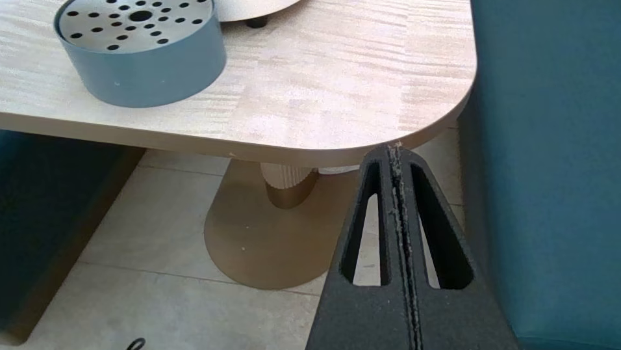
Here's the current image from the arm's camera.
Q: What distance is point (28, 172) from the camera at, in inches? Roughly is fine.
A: 34 inches from the camera.
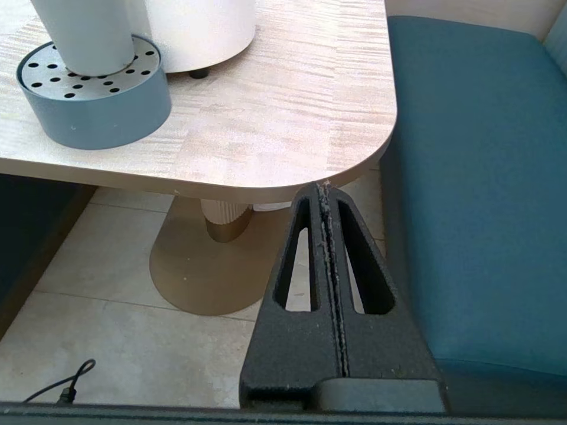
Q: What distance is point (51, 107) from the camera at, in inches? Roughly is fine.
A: 12 inches from the camera.
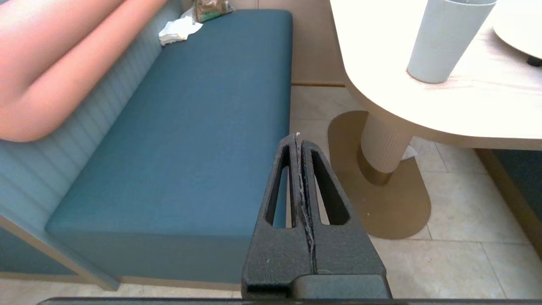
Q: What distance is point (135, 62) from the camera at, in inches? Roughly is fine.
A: 36 inches from the camera.
